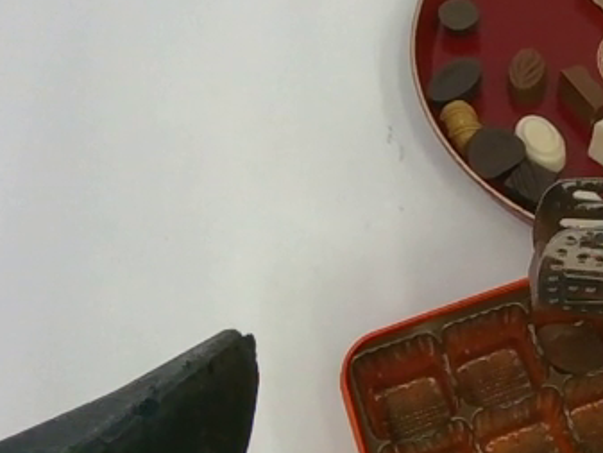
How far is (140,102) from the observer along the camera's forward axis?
1.736ft

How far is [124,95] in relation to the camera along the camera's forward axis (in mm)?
534

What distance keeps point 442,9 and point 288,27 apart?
10.6 centimetres

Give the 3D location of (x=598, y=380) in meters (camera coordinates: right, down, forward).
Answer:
(0.143, 0.076, 0.356)

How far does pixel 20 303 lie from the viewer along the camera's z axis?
18.66 inches

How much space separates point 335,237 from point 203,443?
32.5 cm

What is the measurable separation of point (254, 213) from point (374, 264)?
0.08 meters

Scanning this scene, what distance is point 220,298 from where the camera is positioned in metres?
0.45

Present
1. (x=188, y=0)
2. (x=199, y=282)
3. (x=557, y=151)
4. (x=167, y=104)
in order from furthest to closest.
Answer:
(x=188, y=0), (x=167, y=104), (x=199, y=282), (x=557, y=151)

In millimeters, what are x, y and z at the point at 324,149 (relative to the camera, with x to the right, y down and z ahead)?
(16, -46, 479)

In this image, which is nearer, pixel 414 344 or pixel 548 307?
pixel 548 307

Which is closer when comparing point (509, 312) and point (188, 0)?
point (509, 312)

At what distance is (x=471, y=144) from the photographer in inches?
16.95

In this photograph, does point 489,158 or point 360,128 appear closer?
point 489,158

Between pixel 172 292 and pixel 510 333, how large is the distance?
0.19 metres

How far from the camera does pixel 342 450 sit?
386 mm

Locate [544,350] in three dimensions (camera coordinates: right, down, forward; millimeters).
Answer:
(117, 60, 361)

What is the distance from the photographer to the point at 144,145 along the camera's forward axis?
51.1 centimetres

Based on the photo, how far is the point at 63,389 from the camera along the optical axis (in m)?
0.44

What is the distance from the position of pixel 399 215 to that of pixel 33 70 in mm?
273

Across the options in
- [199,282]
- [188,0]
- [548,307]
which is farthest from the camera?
[188,0]

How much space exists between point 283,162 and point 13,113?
0.18 m

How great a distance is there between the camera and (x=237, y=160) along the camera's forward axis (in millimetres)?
490
